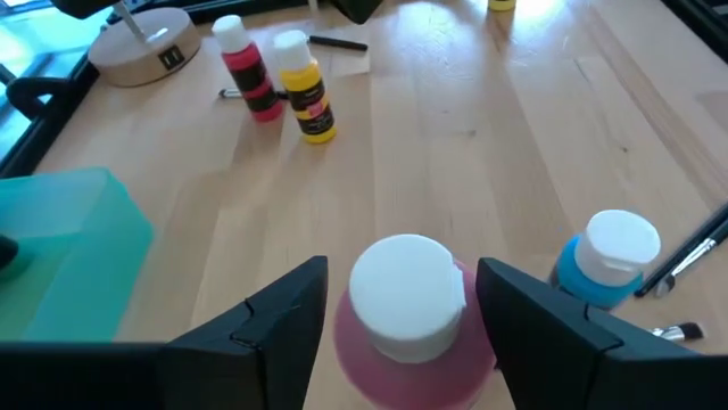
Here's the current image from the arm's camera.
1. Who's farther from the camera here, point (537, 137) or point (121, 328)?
point (537, 137)
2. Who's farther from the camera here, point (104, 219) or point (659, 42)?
point (659, 42)
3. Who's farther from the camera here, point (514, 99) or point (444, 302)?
point (514, 99)
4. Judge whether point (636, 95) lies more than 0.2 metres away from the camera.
yes
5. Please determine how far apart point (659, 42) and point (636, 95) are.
0.088 metres
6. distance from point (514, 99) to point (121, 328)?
0.387 metres
